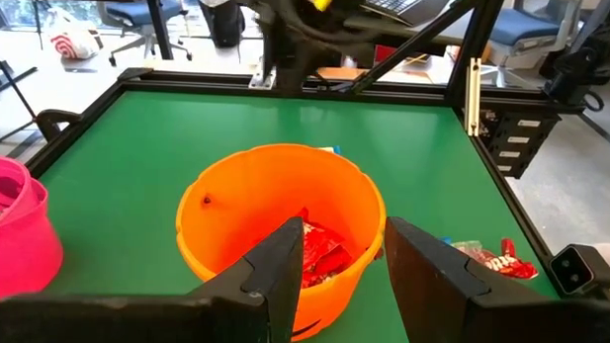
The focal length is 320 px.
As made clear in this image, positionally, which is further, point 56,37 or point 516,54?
point 56,37

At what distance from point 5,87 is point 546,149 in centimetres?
375.7

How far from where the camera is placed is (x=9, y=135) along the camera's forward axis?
1.923m

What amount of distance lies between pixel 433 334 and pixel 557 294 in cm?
41.8

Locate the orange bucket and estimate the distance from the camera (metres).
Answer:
[253,188], 0.351 metres

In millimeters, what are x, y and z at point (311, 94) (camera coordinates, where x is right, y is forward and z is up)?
(15, 691, 165)

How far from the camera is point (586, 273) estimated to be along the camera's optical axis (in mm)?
339

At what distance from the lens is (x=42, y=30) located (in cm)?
298.7

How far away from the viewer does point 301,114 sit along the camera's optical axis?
64.7 centimetres

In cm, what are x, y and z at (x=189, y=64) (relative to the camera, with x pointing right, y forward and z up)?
(-28.3, 78.5, 26.1)

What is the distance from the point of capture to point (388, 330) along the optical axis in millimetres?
331

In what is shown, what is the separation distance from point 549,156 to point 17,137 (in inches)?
127.26

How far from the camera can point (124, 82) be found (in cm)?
69.6

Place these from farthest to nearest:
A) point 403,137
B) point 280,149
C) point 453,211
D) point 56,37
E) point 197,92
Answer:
point 56,37 > point 197,92 > point 403,137 > point 453,211 > point 280,149

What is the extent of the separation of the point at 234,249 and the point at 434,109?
20.86 inches

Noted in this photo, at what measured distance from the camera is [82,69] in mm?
2645

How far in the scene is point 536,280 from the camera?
0.380 metres
